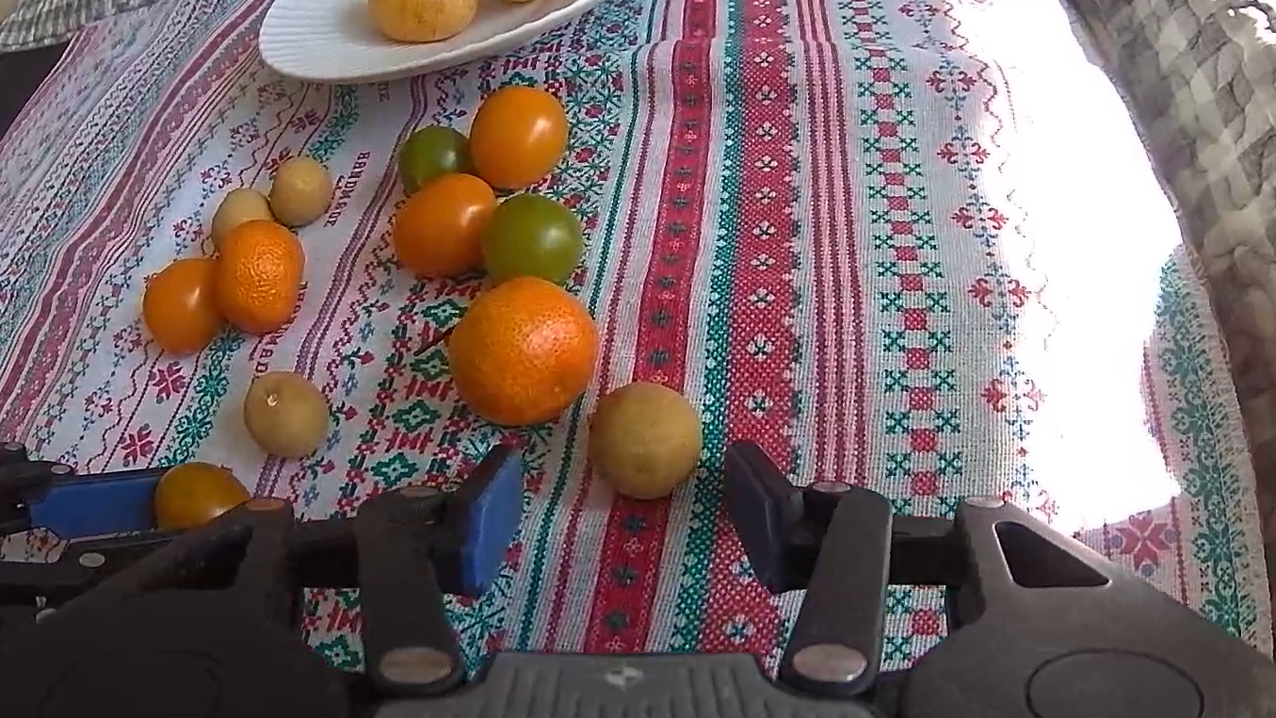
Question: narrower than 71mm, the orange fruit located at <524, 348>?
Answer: Yes.

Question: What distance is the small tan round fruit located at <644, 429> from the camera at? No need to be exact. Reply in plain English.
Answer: About 154mm from the camera.

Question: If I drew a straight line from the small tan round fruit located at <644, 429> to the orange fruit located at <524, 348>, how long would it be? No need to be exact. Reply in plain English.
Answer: About 34mm.

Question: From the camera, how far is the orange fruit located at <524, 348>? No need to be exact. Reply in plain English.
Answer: About 161mm from the camera.

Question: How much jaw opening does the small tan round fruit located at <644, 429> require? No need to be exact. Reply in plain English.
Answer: Best guess: 26mm.

